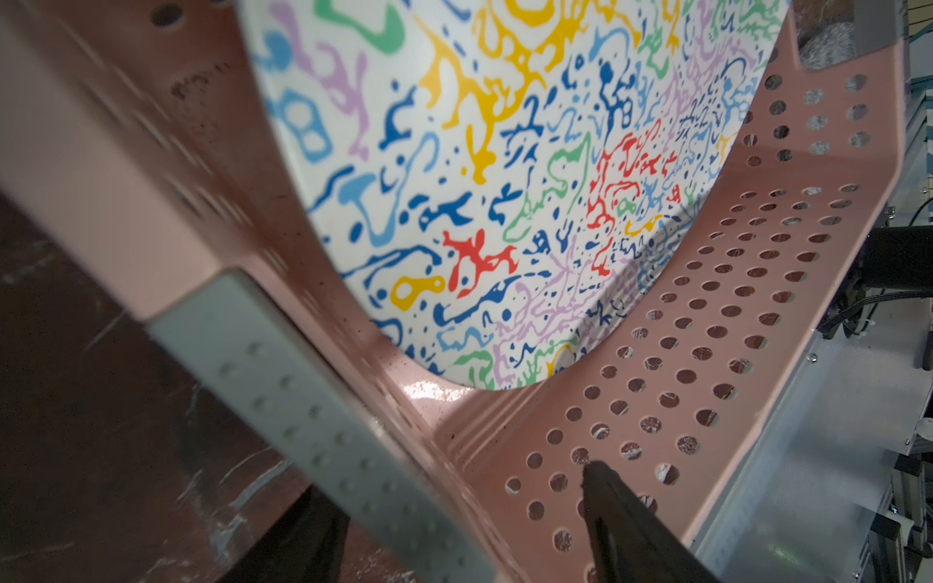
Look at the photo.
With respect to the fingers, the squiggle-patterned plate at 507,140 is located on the right.
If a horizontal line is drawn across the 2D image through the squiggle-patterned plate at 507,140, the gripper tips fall below it.
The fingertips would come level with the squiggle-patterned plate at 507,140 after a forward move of 4 cm.
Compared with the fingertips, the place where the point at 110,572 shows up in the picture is lower.
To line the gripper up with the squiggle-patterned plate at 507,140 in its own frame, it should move 1 cm right and 8 cm up.
